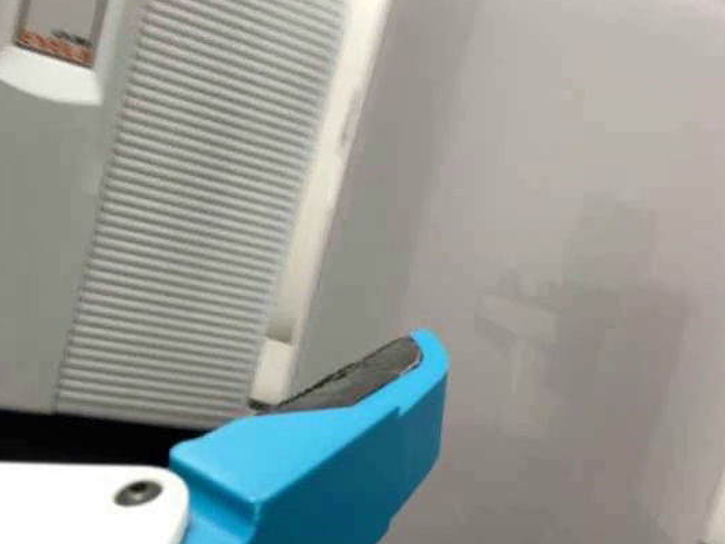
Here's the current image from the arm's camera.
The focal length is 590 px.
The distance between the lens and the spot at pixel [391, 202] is 31.3 centimetres.
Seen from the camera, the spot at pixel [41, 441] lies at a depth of 42.8 centimetres.
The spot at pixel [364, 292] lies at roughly 31.9 centimetres from the camera.
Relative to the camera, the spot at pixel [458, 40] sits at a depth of 30.5 centimetres.
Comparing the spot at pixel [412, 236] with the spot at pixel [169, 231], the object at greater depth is the spot at pixel [169, 231].
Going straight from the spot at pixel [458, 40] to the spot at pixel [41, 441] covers 38.6 centimetres.
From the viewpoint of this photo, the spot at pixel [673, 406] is 33.4 centimetres away.
